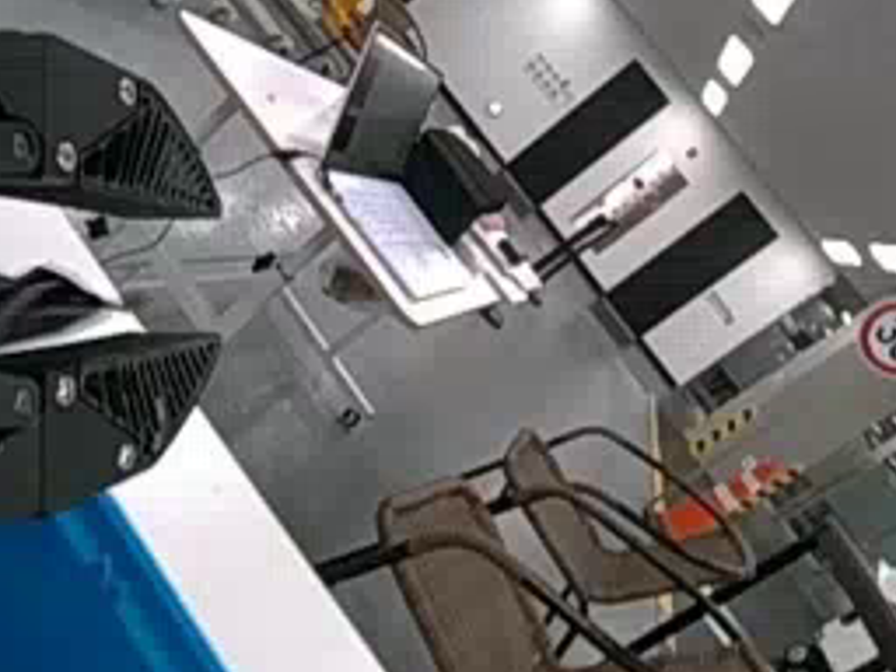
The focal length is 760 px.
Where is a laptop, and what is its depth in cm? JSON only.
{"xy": [393, 85], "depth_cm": 123.8}
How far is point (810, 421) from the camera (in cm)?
733.7
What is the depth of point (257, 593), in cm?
38.8
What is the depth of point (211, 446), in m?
0.432
